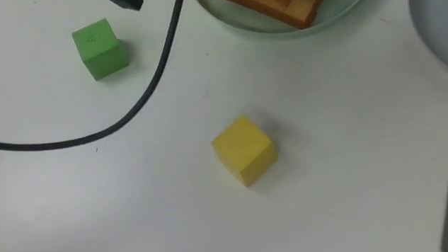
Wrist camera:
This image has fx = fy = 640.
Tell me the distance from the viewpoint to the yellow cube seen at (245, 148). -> ~493 mm
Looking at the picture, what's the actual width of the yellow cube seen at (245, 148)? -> ~45 mm
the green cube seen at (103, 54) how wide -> ~36 mm
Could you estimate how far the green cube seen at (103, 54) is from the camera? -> ~567 mm
